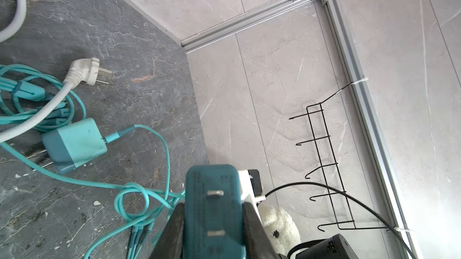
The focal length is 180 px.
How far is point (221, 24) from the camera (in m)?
0.608
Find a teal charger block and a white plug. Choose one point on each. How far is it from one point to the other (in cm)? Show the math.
Teal charger block: at (73, 143), depth ~ 18.6 cm
White plug: at (84, 71), depth ~ 22.5 cm
Difference across the image ~ 8.1 cm
Depth difference = 22.5 - 18.6 = 3.9 cm
Straight-line distance = sqrt(difference across the image**2 + depth difference**2) = sqrt(8.1**2 + 3.9**2) = 9.0 cm
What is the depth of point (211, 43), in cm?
65.0
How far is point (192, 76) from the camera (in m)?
0.673
